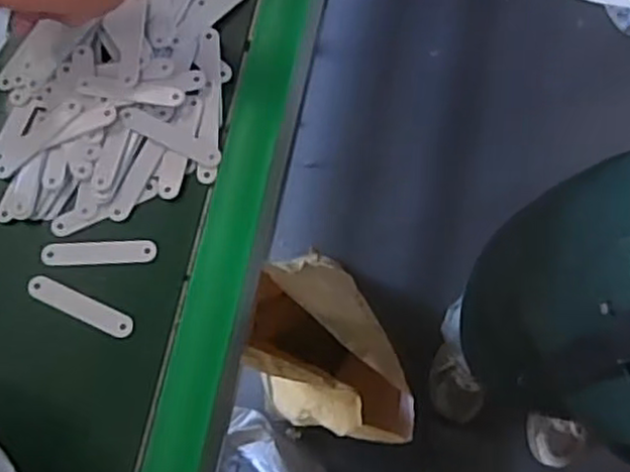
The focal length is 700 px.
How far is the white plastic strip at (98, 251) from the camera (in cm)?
54.7
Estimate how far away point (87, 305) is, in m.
0.536
